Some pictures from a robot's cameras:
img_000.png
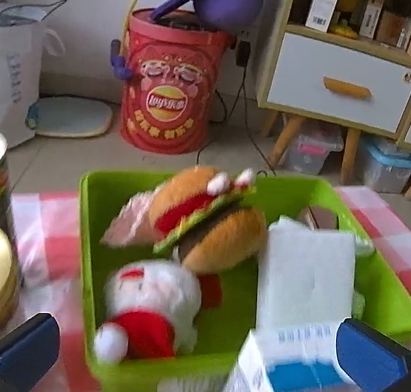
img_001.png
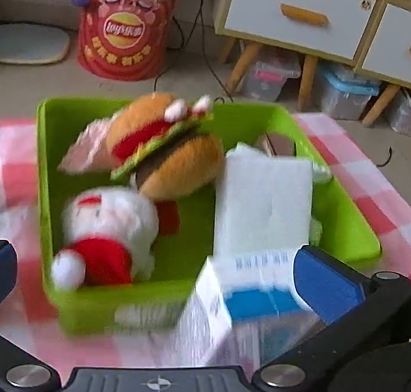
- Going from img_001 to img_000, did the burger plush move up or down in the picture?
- Down.
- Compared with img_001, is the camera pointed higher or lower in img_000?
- Higher.
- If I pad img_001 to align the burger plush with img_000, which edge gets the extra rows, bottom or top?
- Top.
